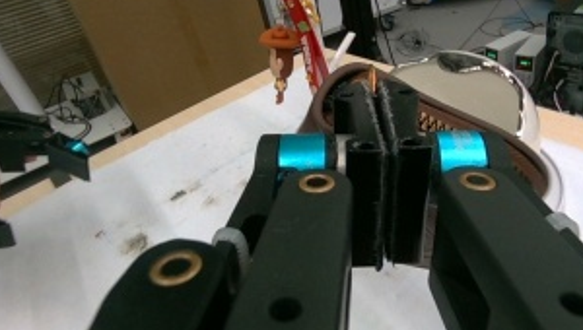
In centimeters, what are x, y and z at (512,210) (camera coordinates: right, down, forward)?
(3.4, 0.7, 6.2)

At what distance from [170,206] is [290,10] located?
224mm

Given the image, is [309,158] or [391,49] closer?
[309,158]

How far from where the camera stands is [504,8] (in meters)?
2.222

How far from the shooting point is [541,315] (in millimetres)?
45

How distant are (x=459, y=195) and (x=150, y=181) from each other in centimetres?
45.3

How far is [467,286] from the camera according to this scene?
72 mm

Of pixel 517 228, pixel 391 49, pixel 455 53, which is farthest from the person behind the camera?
pixel 391 49

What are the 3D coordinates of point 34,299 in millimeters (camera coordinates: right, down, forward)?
(-211, 111, 380)

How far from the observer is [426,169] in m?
0.084

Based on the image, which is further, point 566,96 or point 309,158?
point 566,96

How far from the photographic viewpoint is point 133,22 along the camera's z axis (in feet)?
5.759

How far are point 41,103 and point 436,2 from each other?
228.0 centimetres

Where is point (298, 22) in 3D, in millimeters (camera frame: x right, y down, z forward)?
(6, -123, 359)

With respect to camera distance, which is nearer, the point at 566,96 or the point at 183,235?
the point at 183,235

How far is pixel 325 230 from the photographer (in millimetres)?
62

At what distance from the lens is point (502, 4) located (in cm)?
228.1

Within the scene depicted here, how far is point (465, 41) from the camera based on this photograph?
201.8cm

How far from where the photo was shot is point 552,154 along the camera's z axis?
0.349 m

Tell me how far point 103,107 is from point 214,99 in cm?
164.2

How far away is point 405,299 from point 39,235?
36.9cm

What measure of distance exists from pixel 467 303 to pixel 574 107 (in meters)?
1.598

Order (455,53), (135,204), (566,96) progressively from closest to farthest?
(455,53) < (135,204) < (566,96)
